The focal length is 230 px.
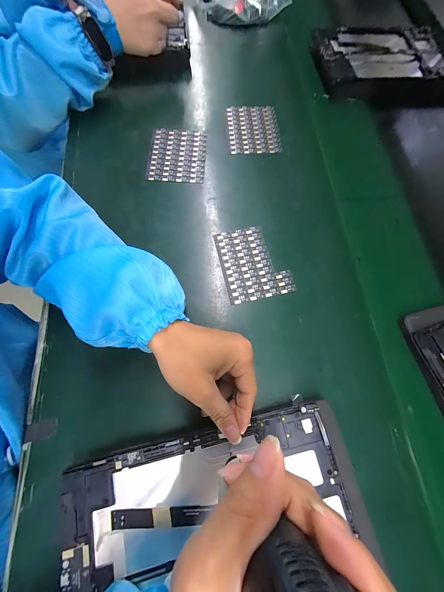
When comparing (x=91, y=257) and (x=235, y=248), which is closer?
(x=91, y=257)

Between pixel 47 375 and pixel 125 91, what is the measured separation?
48.3 centimetres

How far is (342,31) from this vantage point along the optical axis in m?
0.455

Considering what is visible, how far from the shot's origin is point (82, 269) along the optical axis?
0.665 ft

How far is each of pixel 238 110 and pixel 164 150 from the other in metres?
0.145

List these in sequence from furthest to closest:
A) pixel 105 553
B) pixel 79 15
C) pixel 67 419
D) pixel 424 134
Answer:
pixel 424 134 > pixel 79 15 > pixel 67 419 > pixel 105 553

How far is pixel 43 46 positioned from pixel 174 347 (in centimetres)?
41.6

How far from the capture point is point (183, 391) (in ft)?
0.647

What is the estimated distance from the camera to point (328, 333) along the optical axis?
0.919 feet

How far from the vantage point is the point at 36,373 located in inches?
10.05

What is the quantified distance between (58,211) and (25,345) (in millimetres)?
156

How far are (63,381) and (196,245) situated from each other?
8.70 inches

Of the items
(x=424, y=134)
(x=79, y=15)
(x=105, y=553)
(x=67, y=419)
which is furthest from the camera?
(x=424, y=134)

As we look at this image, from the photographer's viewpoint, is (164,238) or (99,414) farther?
(164,238)

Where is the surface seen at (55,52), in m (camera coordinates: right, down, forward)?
(-0.214, -0.313, 0.301)

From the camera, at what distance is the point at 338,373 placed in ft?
0.880

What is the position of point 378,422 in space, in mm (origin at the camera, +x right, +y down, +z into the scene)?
(168, 137, 252)

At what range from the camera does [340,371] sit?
26.9 centimetres

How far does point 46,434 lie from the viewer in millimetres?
241

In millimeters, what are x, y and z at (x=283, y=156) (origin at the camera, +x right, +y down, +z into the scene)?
(95, -217, 361)

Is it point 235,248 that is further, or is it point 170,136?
point 170,136

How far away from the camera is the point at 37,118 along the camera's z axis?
0.342 m

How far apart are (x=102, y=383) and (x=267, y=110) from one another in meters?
0.471
